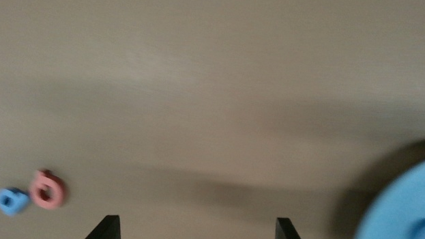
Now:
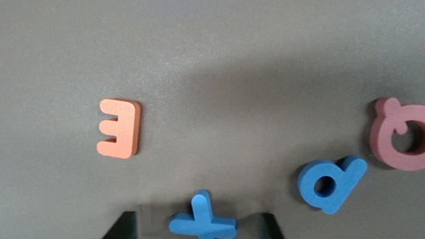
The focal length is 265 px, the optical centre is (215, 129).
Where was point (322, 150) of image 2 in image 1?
[17, 183]
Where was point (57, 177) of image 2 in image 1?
out of view
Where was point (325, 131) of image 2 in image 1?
[20, 175]
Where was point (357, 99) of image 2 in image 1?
[36, 165]
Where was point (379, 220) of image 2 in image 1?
[36, 227]
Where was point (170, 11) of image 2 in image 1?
out of view
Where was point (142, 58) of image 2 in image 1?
out of view
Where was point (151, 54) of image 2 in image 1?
out of view
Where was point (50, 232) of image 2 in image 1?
out of view
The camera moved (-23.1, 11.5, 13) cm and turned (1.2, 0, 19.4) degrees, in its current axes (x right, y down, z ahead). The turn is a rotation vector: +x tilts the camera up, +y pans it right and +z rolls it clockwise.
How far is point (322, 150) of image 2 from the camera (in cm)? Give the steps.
Match in image 1: (17, 183)
Lens distortion: small
Without the rotation = (17, 183) rotated by (-1.2, 0, -19.4) degrees = (46, 252)
Parallax in x = 46 − 322 = -276 px
Pixels from centre = 46 − 215 = -169 px
Depth = (focal length × move right − pixels from centre × move ahead) ÷ parallax = (265 × (-23.1) − (-169) × 13) ÷ (-276) = (-6121.5 − (-2197)) ÷ (-276) = -3924.5 ÷ (-276) = 14.2 cm
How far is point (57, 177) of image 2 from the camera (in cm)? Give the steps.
Match in image 1: out of view, so can't triangulate
Depth by eye ≈ 15.9 cm
